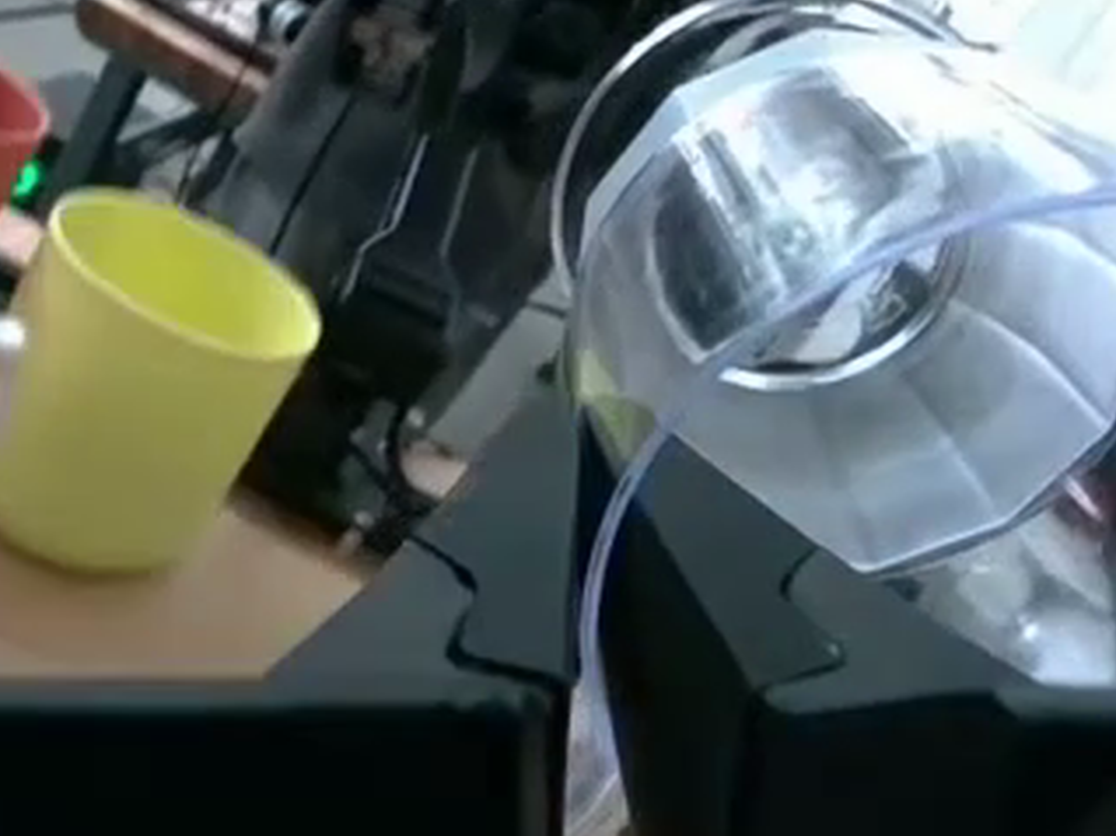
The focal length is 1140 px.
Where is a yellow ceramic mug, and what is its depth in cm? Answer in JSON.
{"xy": [173, 351], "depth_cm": 30.8}
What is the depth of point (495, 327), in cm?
70.3
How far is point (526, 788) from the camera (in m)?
0.036
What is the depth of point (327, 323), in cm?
70.3
